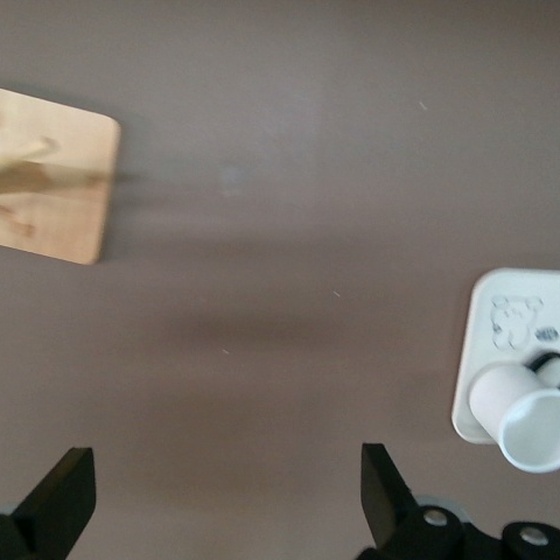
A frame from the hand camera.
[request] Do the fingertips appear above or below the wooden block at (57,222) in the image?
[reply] below
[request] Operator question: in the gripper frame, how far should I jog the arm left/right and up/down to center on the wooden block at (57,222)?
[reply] 20.8 cm to the left, 10.1 cm up
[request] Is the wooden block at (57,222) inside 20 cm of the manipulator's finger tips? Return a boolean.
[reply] false
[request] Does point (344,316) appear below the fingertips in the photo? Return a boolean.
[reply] false
